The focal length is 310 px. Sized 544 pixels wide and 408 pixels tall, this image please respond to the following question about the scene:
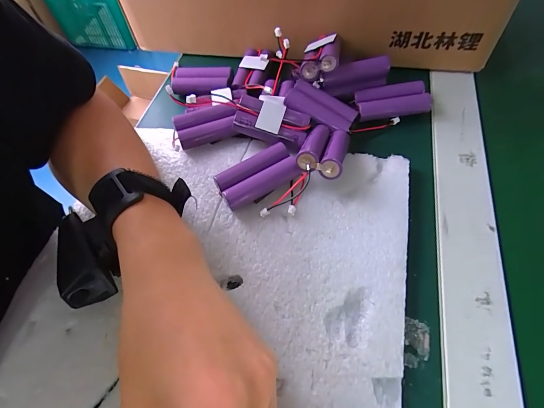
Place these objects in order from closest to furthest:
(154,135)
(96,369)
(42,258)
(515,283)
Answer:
1. (96,369)
2. (42,258)
3. (154,135)
4. (515,283)

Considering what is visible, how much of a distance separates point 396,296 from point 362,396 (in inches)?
2.56

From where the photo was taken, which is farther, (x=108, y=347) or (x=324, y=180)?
(x=324, y=180)

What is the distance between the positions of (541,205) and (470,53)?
0.24m

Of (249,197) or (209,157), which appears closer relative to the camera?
(249,197)

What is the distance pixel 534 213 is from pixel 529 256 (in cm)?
7.0

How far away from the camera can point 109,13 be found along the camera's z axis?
151.5cm

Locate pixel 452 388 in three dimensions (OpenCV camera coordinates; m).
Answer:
(0.107, 0.110, 0.193)

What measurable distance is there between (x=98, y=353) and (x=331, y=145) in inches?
9.52

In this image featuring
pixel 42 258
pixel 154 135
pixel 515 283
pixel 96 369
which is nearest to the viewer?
pixel 96 369

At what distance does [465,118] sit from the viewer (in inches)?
12.37

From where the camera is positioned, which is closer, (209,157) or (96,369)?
(96,369)

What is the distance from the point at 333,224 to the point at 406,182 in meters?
0.07

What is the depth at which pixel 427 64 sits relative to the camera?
13.56 inches

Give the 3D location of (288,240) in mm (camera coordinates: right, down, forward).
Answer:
(12, 28, 238)

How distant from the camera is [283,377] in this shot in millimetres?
191

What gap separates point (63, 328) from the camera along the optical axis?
0.660 feet

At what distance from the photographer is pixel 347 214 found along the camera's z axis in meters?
0.24

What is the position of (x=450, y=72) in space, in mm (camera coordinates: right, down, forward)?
(191, -141, 348)

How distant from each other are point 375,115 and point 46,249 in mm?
320

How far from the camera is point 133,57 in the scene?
1619 millimetres

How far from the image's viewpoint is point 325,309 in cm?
21.1

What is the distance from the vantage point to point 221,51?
1.248ft
